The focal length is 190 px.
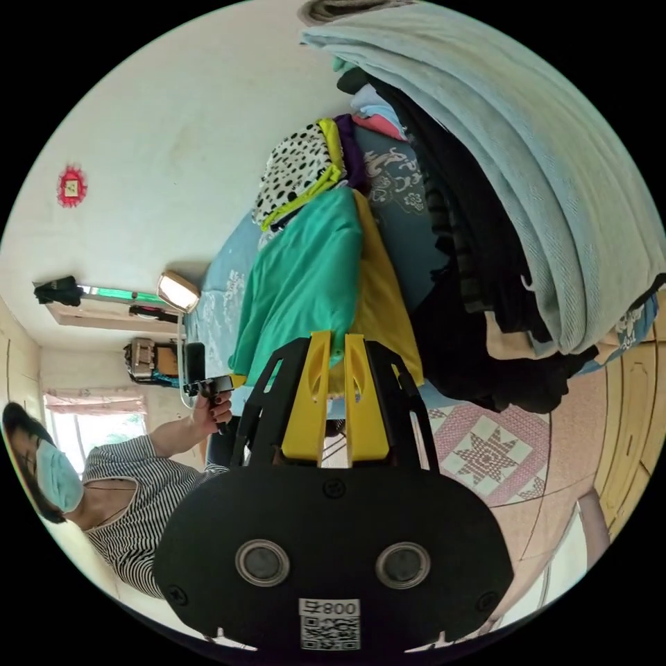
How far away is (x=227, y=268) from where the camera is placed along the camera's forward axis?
3.839 ft

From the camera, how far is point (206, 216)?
0.981 meters

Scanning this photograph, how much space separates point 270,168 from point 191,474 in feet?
4.559

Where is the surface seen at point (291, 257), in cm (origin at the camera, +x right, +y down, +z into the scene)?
(-11.4, -21.4, 48.9)

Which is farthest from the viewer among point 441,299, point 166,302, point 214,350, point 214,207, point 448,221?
point 166,302

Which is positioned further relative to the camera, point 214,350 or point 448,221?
point 214,350

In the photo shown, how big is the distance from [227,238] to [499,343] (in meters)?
1.657

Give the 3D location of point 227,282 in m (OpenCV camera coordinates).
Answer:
(-0.704, -0.369, 1.151)

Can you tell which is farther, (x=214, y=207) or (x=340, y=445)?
(x=340, y=445)

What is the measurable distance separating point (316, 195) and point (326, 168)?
0.298ft

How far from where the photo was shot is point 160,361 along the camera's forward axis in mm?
2656

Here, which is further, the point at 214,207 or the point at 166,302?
the point at 166,302

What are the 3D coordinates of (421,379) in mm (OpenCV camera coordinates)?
(167, 80, 338)

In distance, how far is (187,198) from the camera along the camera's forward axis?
79.2 centimetres

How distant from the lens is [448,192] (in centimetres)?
18.6

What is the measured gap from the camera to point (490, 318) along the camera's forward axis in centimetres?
25.8

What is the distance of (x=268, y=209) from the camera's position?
60.1cm

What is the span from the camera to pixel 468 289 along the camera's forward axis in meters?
0.219

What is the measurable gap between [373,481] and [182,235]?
168.8 cm

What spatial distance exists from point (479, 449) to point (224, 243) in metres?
2.219

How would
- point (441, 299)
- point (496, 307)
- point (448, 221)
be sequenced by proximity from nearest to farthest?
point (496, 307), point (448, 221), point (441, 299)

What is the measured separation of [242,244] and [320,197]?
84.1 centimetres

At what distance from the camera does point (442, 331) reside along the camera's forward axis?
35.0 centimetres
